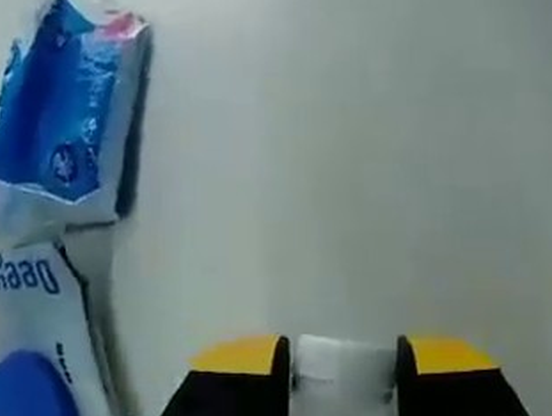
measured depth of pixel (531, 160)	152 millimeters
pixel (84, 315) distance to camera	160 millimeters
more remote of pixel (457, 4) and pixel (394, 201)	pixel (457, 4)
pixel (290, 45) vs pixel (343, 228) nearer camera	pixel (343, 228)
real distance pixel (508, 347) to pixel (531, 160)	91 millimeters
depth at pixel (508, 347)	129 millimeters
